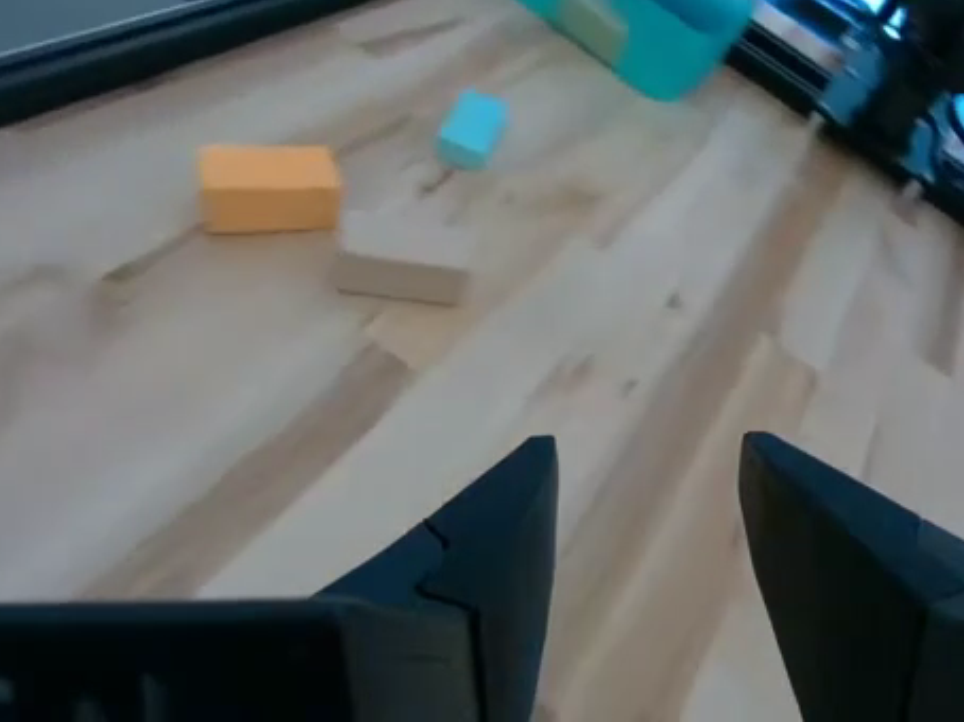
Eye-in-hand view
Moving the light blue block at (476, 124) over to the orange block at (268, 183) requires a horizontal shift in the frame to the left.
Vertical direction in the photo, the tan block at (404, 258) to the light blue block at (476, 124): up.
